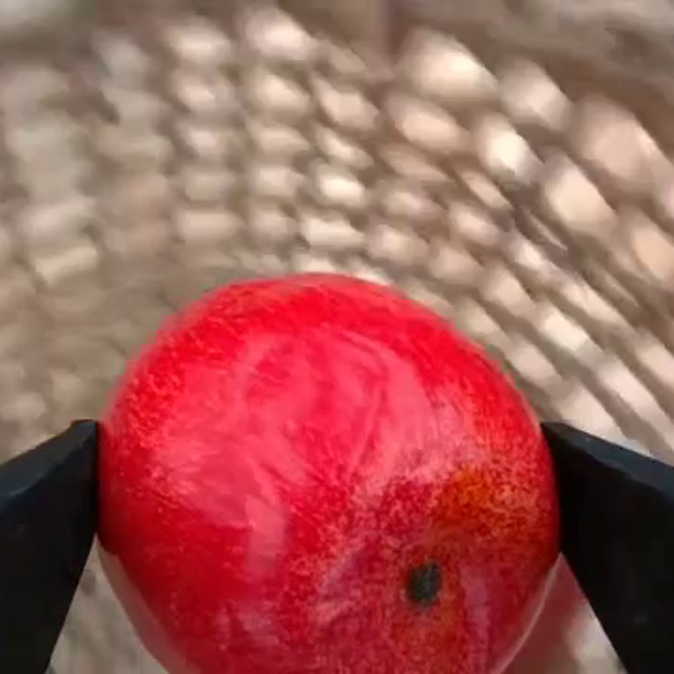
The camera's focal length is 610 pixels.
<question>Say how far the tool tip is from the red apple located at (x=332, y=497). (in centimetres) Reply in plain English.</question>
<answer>The separation between the fingertips and the red apple located at (x=332, y=497) measures 3.1 centimetres.</answer>
